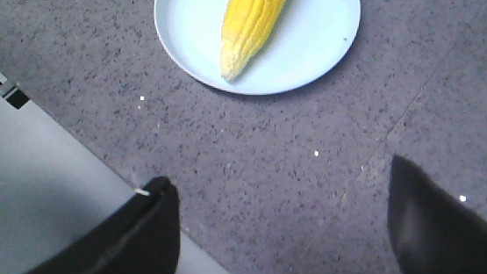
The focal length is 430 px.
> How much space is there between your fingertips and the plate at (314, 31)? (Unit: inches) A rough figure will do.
Around 12 in
